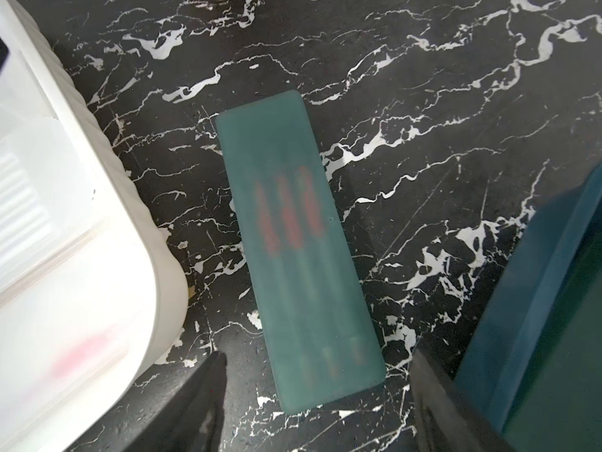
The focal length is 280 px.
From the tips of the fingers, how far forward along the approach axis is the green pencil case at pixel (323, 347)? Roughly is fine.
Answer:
0.05 metres
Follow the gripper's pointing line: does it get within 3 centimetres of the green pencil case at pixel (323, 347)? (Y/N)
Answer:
N
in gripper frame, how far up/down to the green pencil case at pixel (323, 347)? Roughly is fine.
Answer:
down 0.06 metres
